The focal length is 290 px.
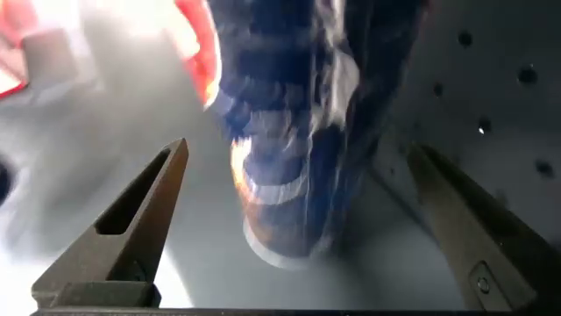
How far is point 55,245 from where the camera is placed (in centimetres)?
19.6

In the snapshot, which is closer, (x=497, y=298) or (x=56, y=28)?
(x=497, y=298)

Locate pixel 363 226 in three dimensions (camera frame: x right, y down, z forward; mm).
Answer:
(55, 46, 188)

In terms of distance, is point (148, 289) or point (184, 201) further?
point (184, 201)

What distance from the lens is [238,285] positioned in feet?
0.57

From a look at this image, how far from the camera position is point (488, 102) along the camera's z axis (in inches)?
4.32

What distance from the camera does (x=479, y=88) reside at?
110 millimetres

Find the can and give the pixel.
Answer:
(289, 202)

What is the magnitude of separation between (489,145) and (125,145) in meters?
0.24

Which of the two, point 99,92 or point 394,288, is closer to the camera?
point 394,288

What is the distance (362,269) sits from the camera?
0.572ft

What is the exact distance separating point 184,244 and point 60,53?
0.27 metres

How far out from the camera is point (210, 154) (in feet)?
0.74

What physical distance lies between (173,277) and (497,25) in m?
0.20

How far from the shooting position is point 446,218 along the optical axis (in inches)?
3.68

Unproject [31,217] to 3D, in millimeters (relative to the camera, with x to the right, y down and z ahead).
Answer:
(-182, 44, 208)

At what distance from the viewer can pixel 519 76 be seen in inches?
3.80

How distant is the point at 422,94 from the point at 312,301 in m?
0.13
